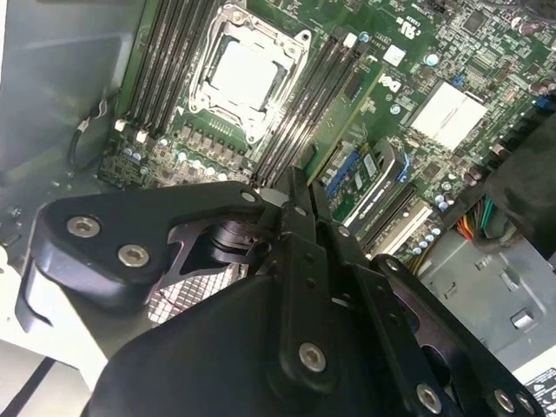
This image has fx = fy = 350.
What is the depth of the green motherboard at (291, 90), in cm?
29.0
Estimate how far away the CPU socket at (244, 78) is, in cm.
27.1
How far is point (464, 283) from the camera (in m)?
0.289
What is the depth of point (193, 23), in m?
0.263
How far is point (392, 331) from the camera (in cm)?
8.1
